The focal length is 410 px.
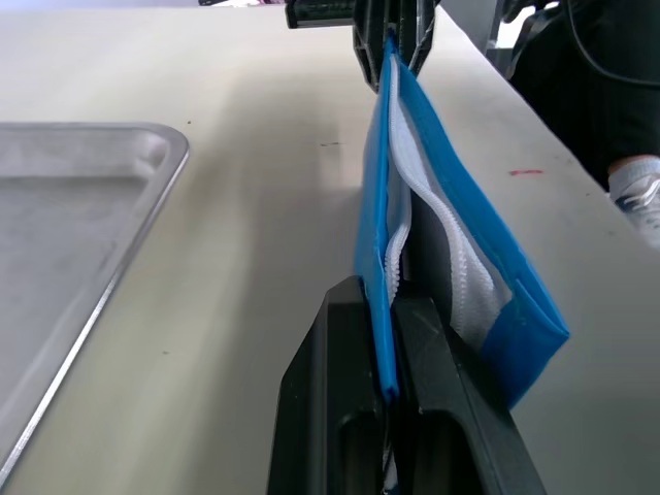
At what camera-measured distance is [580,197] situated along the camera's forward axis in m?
0.215

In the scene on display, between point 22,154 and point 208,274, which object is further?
point 22,154

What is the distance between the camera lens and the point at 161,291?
174 millimetres

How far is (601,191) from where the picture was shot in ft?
0.717

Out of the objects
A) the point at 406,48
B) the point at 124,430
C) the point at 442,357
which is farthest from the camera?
the point at 406,48

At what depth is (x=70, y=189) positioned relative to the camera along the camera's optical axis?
0.243m

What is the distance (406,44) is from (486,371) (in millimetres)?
140

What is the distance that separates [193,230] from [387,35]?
128 mm

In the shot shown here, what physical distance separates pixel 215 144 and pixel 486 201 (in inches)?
8.92

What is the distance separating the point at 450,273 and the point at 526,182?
178mm

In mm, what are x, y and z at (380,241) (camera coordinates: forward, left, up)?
(84, -10, 1)

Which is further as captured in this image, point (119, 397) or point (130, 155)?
point (130, 155)

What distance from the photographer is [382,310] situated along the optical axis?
71 millimetres

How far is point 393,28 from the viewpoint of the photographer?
16.4 cm

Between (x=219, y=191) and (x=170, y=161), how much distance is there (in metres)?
0.033

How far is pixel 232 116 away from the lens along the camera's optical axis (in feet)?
0.998

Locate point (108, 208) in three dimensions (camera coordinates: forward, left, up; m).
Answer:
(0.223, 0.124, 0.022)

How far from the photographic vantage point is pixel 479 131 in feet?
0.897

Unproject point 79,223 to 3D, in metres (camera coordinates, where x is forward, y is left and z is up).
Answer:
(0.216, 0.136, 0.013)

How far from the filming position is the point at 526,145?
0.257 metres

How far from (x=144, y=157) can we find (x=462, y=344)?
240 mm

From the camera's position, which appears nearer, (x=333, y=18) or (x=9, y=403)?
(x=9, y=403)

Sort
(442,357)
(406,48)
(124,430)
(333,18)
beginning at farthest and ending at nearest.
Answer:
(333,18), (406,48), (124,430), (442,357)
